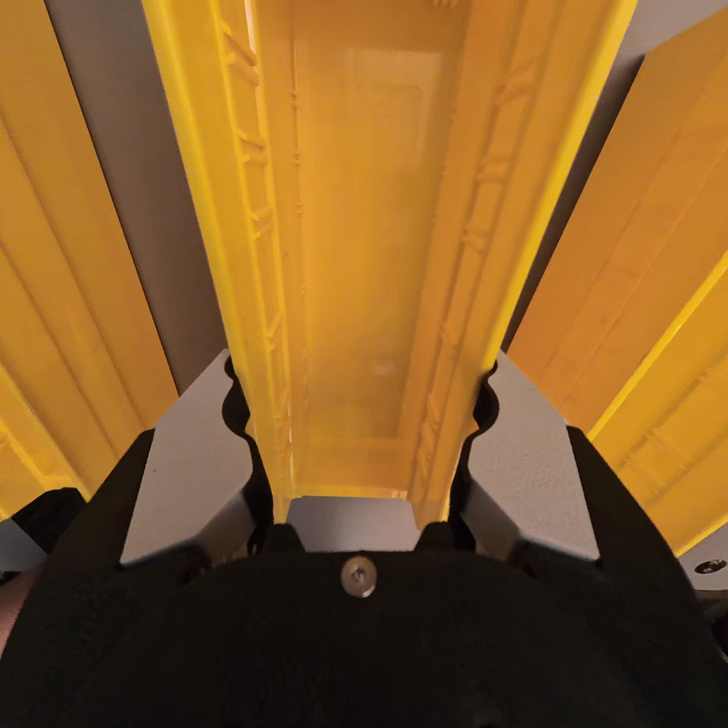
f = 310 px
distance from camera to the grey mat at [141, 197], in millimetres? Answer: around 171 millimetres
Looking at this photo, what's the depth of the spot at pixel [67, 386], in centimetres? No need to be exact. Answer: around 14 centimetres
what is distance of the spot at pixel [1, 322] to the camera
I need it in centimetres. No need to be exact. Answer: around 11 centimetres
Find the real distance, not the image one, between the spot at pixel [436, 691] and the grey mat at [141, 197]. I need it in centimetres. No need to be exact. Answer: around 23 centimetres
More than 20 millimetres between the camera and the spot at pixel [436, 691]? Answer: yes
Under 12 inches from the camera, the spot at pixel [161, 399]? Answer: yes
